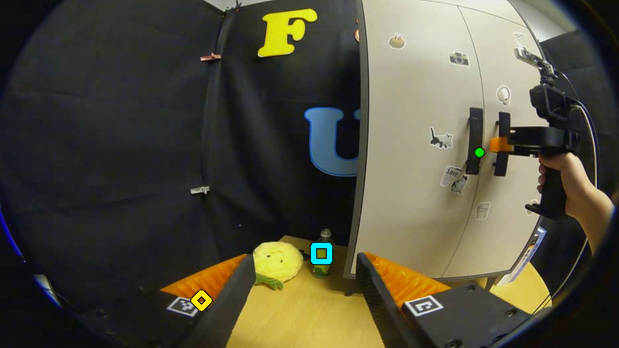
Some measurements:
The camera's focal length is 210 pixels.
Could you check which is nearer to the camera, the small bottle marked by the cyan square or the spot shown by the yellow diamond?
The spot shown by the yellow diamond.
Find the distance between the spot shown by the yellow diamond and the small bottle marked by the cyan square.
60.4 cm.
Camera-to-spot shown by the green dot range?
30.7 cm.
